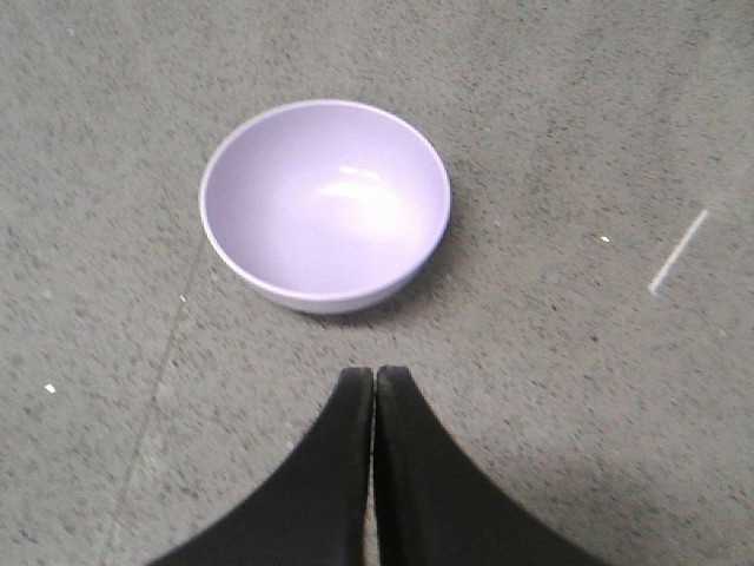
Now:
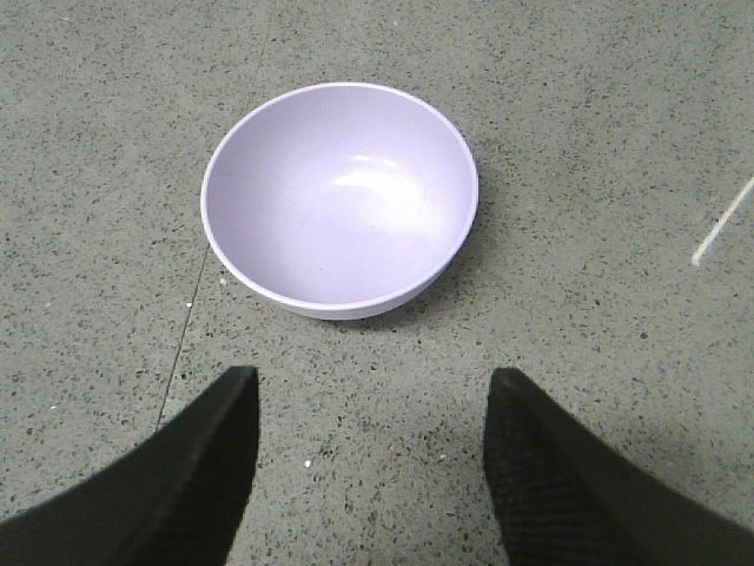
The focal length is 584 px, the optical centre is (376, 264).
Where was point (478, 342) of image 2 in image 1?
[448, 340]
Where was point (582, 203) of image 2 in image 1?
[542, 220]
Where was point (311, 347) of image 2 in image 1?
[295, 340]
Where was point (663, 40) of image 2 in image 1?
[618, 82]
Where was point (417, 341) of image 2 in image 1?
[392, 337]
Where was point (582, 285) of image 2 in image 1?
[541, 293]
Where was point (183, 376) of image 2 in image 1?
[175, 364]
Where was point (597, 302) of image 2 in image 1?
[554, 308]
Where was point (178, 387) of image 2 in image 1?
[170, 373]
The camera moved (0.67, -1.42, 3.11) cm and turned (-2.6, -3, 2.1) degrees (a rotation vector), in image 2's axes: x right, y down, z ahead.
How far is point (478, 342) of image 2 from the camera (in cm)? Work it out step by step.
In image 1: (448, 340)
Lens distortion: small
Corrected for the turn = (448, 340) rotated by (2.6, 3, -2.1) degrees = (481, 310)
Parallax in y = 310 - 342 = -32 px
Pixels from centre = 310 - 264 = 46 px
Depth = (focal length × move down - pixels from centre × move ahead) / parallax = (584 × (-1.42) - 46 × 3.11) / (-32) = (-829.28 - 143.06) / (-32) = -972.34 / (-32) = 30.4 cm
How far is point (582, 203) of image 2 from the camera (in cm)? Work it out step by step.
In image 1: (542, 220)
Lens distortion: small
Corrected for the turn = (542, 220) rotated by (2.6, 3, -2.1) degrees = (574, 186)
Parallax in y = 186 - 203 = -17 px
Pixels from centre = 186 - 264 = -78 px
Depth = (focal length × move down - pixels from centre × move ahead) / parallax = (584 × (-1.42) - (-78) × 3.11) / (-17) = (-829.28 - (-242.58)) / (-17) = -586.7 / (-17) = 34.5 cm
